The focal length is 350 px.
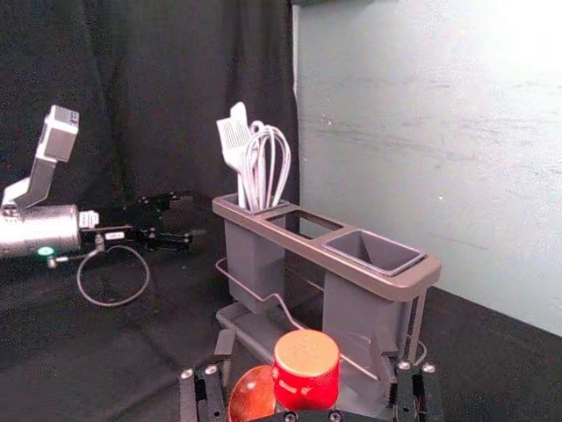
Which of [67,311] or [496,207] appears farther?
[496,207]

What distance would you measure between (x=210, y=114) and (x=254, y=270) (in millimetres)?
632

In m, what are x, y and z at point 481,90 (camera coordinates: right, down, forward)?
(0.380, -0.228, 0.648)

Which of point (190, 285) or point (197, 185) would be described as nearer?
point (190, 285)

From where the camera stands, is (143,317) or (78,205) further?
(78,205)

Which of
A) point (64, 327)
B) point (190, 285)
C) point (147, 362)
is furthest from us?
point (190, 285)

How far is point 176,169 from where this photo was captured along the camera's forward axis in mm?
902

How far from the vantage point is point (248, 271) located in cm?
36.8

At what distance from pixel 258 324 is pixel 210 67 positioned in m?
0.669

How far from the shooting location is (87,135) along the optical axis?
0.759 meters

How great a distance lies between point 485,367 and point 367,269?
241mm

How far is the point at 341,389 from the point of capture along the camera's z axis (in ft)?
1.050

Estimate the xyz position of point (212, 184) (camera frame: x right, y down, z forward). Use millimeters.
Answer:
(-190, -77, 963)

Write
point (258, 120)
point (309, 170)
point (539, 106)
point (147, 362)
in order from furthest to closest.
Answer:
point (309, 170) → point (258, 120) → point (539, 106) → point (147, 362)

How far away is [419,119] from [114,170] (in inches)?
27.84

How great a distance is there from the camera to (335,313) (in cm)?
28.2

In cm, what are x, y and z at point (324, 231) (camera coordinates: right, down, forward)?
(13.0, 5.9, 102.5)

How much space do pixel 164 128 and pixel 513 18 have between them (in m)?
0.744

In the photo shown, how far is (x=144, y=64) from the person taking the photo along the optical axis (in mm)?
781

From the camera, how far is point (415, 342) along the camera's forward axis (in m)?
0.253

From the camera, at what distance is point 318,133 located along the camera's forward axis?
0.949 meters

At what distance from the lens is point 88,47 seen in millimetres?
713

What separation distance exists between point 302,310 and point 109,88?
0.649 m
